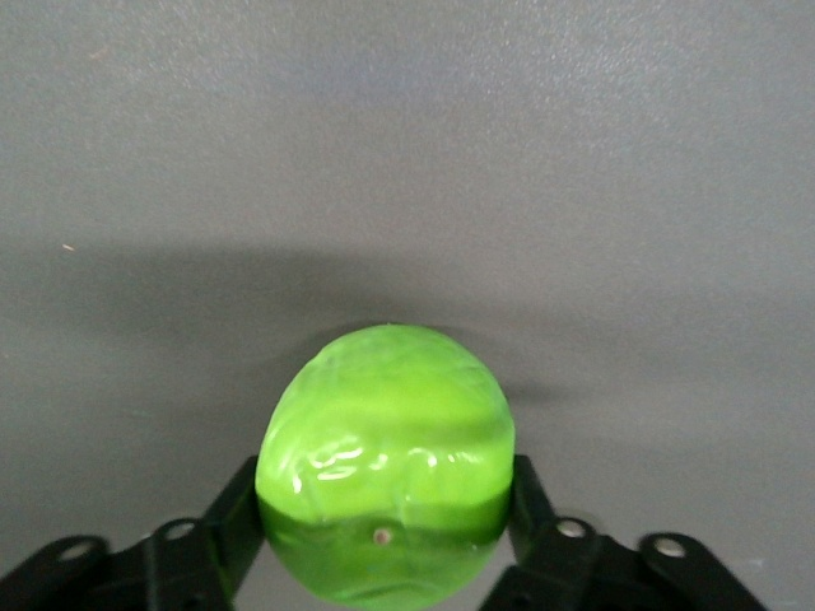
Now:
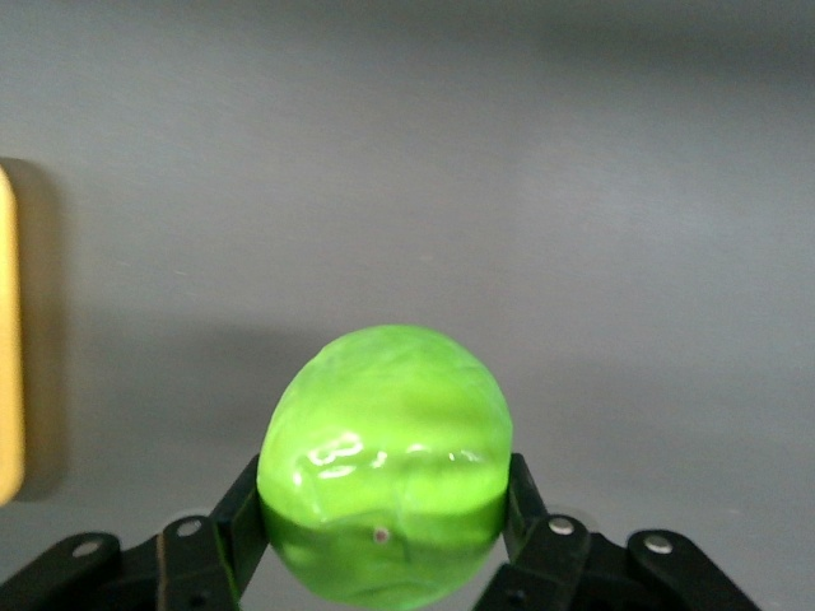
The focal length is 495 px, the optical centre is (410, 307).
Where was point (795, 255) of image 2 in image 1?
out of view
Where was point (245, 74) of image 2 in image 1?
out of view
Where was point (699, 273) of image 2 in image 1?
[722, 78]
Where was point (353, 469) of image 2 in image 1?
moved
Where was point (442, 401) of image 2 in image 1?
moved
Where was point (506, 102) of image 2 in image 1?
out of view
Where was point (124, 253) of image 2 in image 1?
out of view
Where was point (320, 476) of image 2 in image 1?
moved
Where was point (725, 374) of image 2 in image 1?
[762, 308]
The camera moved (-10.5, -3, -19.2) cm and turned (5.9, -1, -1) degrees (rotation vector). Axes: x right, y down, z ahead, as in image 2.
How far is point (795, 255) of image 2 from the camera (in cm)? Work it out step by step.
Match in image 1: out of view, so can't triangulate
Depth ≈ 34.7 cm
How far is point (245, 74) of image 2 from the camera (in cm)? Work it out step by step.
Match in image 1: out of view, so can't triangulate
Depth ≈ 33.5 cm
